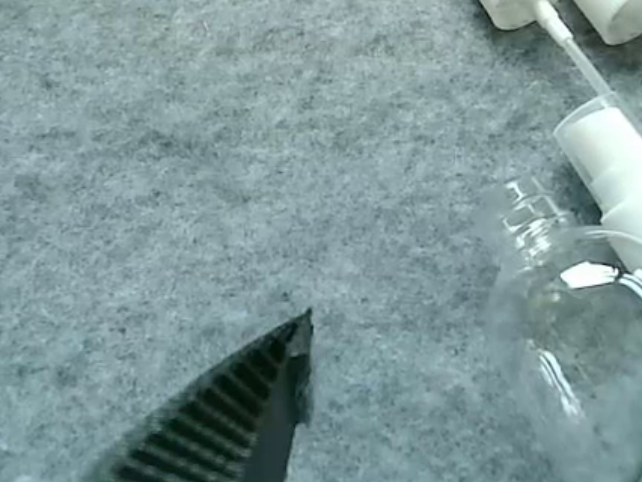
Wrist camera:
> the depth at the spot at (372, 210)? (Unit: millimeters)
203 mm.
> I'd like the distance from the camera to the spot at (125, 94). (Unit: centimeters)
22.8 cm.
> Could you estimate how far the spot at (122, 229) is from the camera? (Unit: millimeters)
212 mm.
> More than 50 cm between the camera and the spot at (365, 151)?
No.
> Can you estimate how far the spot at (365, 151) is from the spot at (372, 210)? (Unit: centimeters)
2.0 cm.
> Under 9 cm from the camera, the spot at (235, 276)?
No.
